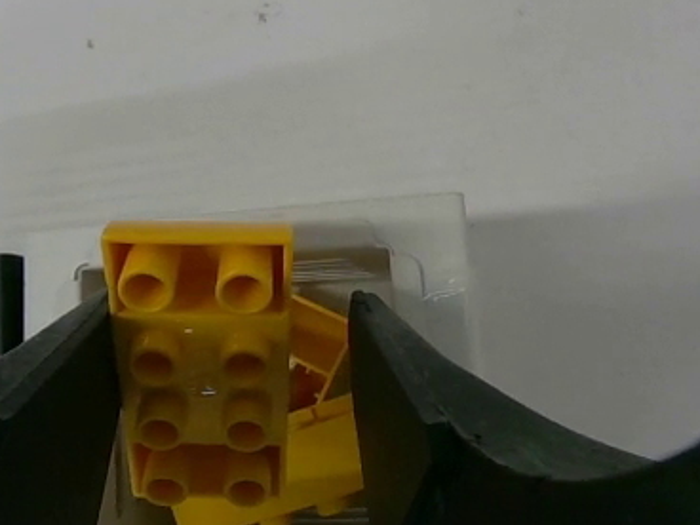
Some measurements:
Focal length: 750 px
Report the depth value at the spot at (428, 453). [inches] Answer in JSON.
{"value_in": 3.1}

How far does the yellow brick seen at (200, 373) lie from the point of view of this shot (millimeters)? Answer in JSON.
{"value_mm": 139}

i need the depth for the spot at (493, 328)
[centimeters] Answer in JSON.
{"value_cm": 28.8}

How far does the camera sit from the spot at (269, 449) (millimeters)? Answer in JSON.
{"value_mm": 152}

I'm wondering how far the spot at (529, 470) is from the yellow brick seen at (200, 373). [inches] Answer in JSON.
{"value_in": 3.3}

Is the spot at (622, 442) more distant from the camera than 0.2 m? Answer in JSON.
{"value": true}

